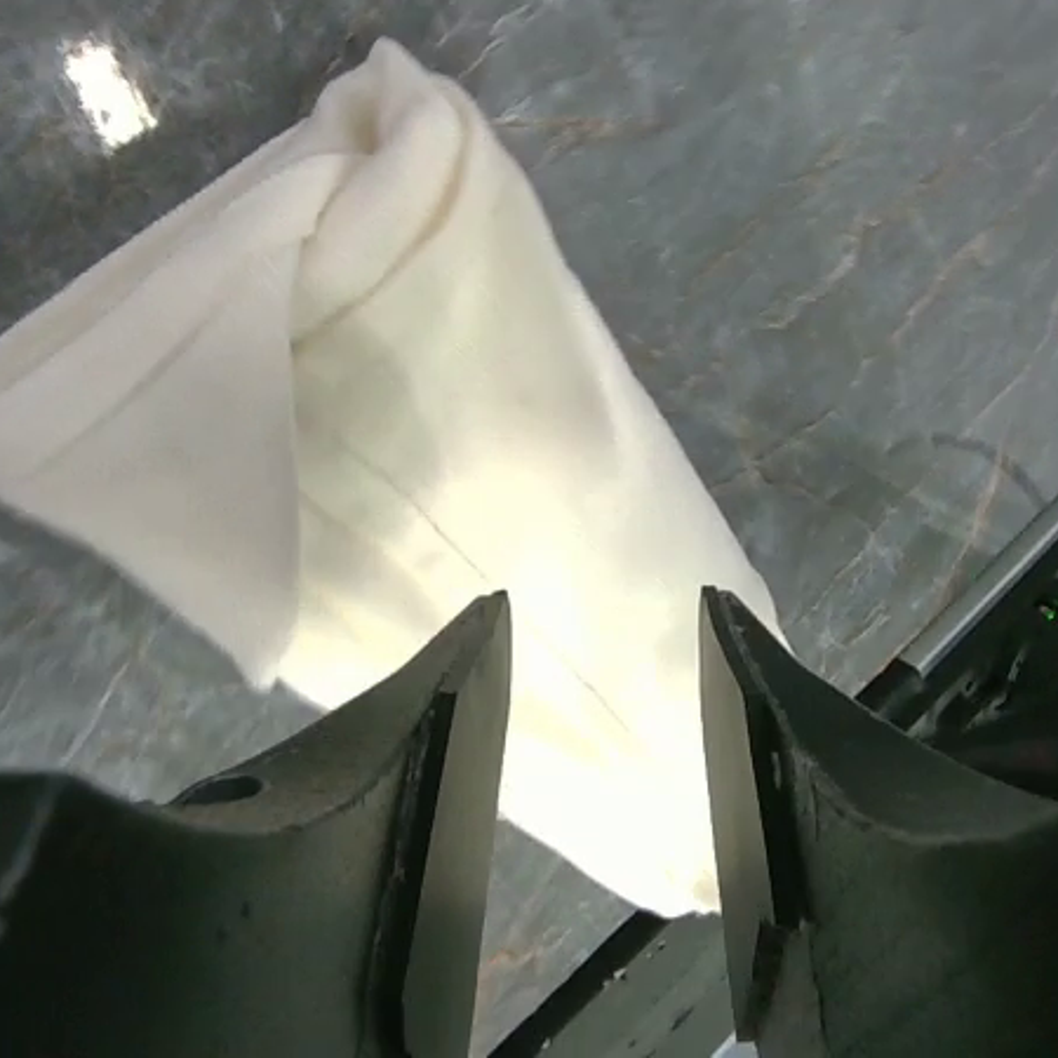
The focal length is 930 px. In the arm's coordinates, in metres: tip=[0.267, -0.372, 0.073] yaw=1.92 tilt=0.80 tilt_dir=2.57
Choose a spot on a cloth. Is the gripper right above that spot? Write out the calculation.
Cloth: at (335, 405)
Going straight down, the gripper lands at: (459, 520)
Gap right in the image ≈ -0.022 m
Gap up in the image ≈ 0.028 m
Image right, in the arm's axes = (cos(yaw), sin(yaw)) = (cos(1.92), sin(1.92)) = (-0.342, 0.940)
Image up, in the arm's axes = (-sin(yaw), cos(yaw)) = (-0.940, -0.342)
Move = gap right · image right + gap up · image up = -0.022 · (-0.342, 0.940) + 0.028 · (-0.940, -0.342) = (-0.019, -0.030) m
Goal = tip + move = (0.267, -0.372) + (-0.019, -0.030) = (0.248, -0.402) m
Length of the move = √((-0.019)² + (-0.030)²) = 0.036 m
Lined up (within 0.02 m)? 0.036 ≥ 0.02, so no
